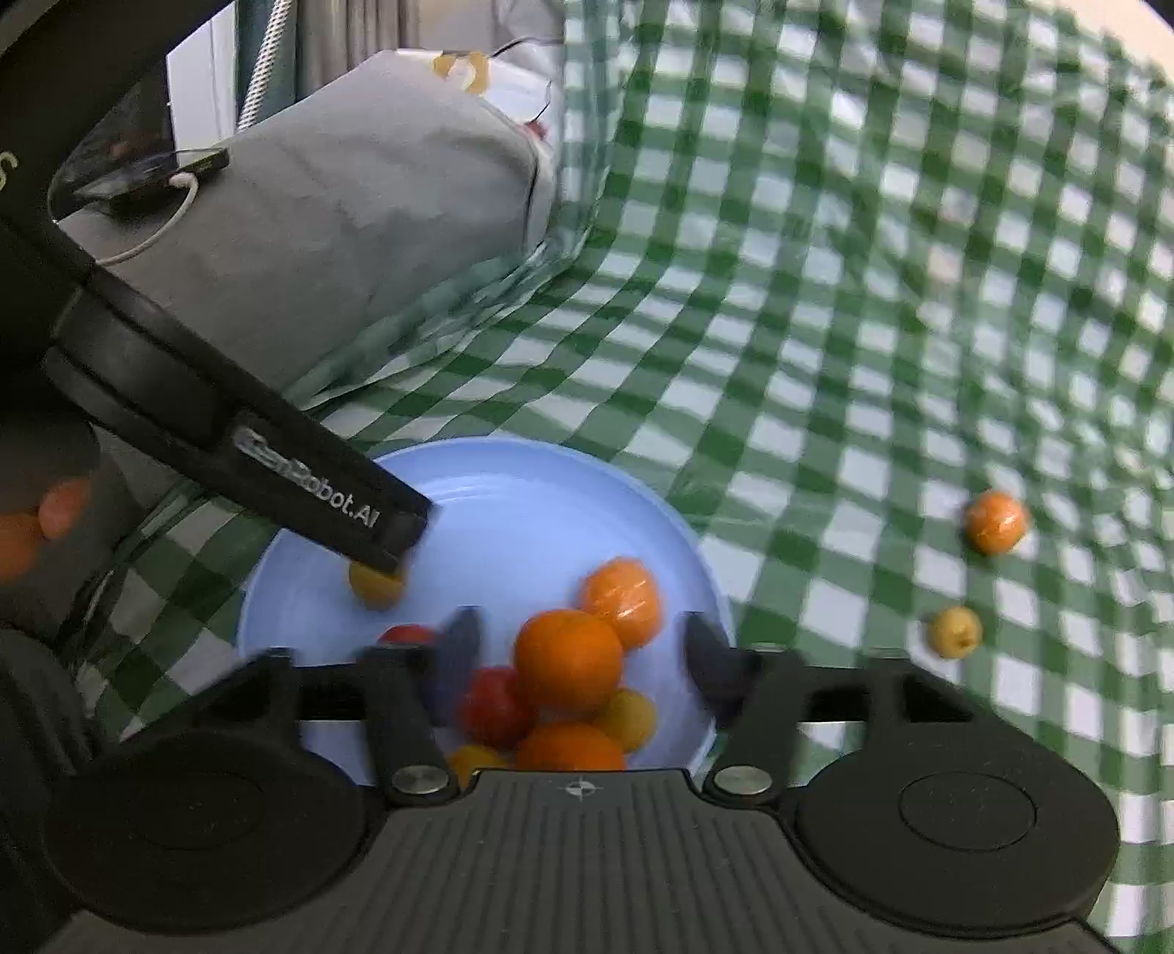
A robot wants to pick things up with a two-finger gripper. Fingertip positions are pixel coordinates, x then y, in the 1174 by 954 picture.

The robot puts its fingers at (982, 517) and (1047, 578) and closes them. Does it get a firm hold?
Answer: No

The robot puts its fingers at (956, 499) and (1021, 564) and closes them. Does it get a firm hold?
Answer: Yes

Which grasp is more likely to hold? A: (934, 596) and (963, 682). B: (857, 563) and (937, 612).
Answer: A

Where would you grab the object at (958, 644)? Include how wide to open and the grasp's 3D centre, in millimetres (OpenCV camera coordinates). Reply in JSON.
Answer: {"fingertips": [[920, 603], [974, 673]], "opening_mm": 49, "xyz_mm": [186, 74, 227]}

